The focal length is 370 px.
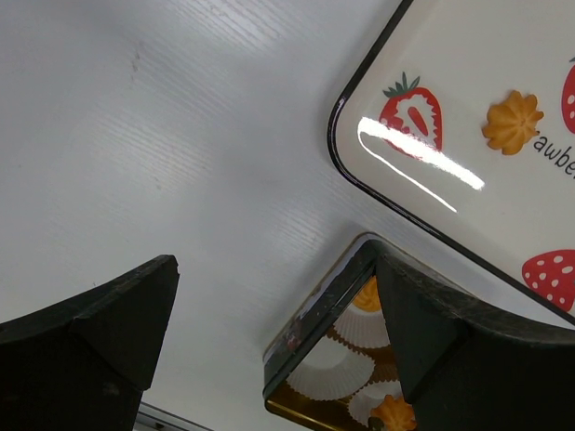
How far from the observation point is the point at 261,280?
32.1cm

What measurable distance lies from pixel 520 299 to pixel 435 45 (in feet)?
0.815

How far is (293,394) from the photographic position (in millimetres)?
321

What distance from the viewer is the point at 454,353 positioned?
0.080 meters

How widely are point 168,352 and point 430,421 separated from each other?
30.4 centimetres

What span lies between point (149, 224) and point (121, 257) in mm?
41

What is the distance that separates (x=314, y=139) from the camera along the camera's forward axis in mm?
275

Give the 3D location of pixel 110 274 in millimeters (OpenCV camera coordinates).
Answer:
(-152, 51, 312)

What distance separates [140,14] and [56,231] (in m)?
0.180

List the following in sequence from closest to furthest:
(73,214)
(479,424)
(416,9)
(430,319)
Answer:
(479,424)
(430,319)
(416,9)
(73,214)

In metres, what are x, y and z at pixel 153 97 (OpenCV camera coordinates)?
(-0.094, -0.084, 0.258)

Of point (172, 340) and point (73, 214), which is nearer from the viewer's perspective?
point (73, 214)

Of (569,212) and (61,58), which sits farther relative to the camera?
(569,212)

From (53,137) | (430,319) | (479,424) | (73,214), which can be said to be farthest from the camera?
(73,214)

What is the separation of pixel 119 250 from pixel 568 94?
0.371m

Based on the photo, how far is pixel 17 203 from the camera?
0.930 ft

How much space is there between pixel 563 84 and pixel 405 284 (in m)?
0.255

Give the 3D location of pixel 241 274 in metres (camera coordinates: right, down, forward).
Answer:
(-0.040, 0.051, 0.317)

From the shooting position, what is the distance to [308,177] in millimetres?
286

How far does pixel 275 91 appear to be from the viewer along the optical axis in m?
0.260

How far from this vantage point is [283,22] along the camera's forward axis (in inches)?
9.58

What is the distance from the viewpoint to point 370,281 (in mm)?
308
